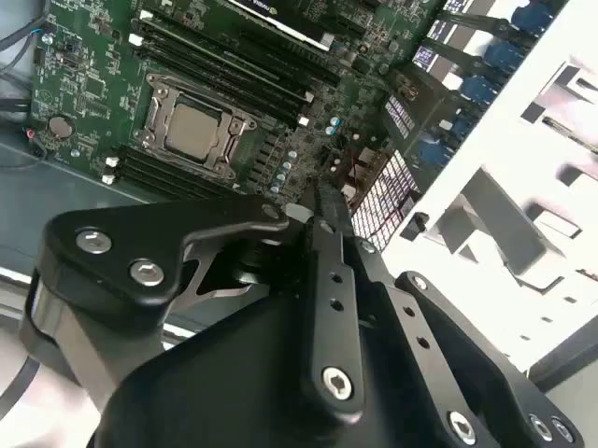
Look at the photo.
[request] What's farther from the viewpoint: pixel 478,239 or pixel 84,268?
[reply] pixel 478,239
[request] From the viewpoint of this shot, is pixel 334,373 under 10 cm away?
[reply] yes
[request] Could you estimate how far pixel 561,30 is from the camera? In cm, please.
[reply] approximately 15.7 cm
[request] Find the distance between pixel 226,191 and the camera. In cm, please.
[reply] approximately 37.6 cm
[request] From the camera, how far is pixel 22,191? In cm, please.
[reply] approximately 31.7 cm
